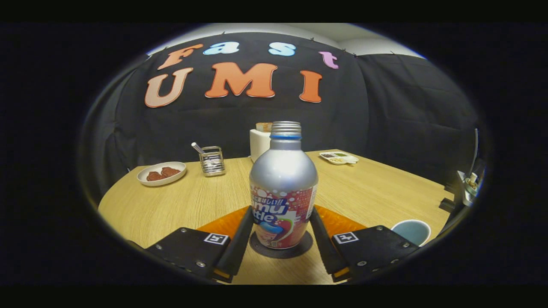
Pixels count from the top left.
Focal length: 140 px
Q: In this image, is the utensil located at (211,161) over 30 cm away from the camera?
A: yes
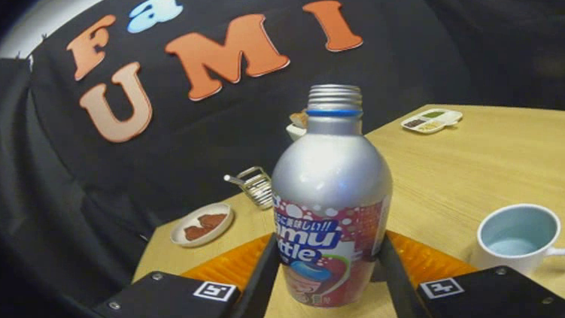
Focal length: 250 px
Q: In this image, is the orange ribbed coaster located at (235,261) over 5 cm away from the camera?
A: yes
